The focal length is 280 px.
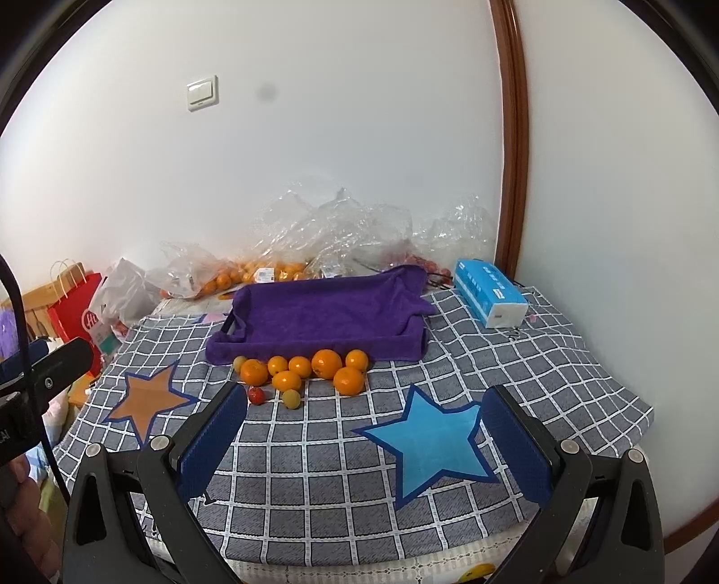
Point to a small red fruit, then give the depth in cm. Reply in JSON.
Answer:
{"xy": [257, 395], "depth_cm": 33.7}

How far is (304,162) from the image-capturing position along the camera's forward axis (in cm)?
58.4

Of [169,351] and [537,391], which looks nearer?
[537,391]

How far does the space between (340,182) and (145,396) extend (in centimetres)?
60.7

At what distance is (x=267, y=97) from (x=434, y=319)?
0.626 m

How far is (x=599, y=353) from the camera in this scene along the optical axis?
0.398 metres

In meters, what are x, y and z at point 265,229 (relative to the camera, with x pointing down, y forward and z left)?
(-0.179, 0.599, 0.231)

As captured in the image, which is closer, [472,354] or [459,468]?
[459,468]

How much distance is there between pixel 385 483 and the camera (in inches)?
9.66

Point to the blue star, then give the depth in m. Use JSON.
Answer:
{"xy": [431, 442], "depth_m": 0.283}

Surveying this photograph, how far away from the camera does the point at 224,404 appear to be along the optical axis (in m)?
0.087

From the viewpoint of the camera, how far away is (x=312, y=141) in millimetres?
559

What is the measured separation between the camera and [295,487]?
0.241 meters

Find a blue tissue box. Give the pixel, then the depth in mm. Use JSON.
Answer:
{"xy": [489, 298], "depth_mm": 432}

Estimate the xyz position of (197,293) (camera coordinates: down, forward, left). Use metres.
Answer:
(-0.031, 0.574, 0.397)

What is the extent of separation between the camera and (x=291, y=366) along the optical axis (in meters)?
0.378

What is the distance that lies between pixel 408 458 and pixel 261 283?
45.2 centimetres

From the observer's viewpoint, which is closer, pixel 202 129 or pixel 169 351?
pixel 169 351

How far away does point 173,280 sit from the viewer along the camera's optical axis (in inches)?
21.45

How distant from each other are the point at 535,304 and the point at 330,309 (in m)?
0.439
